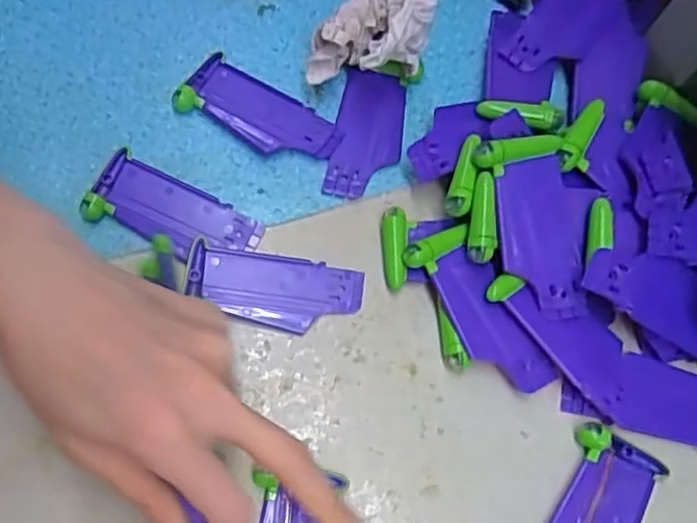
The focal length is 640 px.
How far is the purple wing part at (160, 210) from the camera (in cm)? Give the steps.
Edges: (104, 166), (254, 248)
Actual span ≈ 8.9 cm
Span in pixels = √((254 − 104)² + (248 − 166)²) = 171 px
Depth = focal length × actual span ÷ span in pixels = 640 × 8.9 ÷ 171 = 33.3 cm
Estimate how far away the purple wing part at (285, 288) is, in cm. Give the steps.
Edges: (186, 273), (361, 307)
Actual span ≈ 9.1 cm
Span in pixels = √((361 − 186)² + (307 − 273)²) = 178 px
Depth = focal length × actual span ÷ span in pixels = 640 × 9.1 ÷ 178 = 32.7 cm
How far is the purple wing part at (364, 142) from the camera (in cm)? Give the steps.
Edges: (380, 72), (352, 200)
Actual span ≈ 7.2 cm
Span in pixels = √((380 − 352)² + (200 − 72)²) = 131 px
Depth = focal length × actual span ÷ span in pixels = 640 × 7.2 ÷ 131 = 35.2 cm
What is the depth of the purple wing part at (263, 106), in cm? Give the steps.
Edges: (188, 78), (332, 150)
Actual span ≈ 8.9 cm
Span in pixels = √((332 − 188)² + (150 − 78)²) = 161 px
Depth = focal length × actual span ÷ span in pixels = 640 × 8.9 ÷ 161 = 35.4 cm
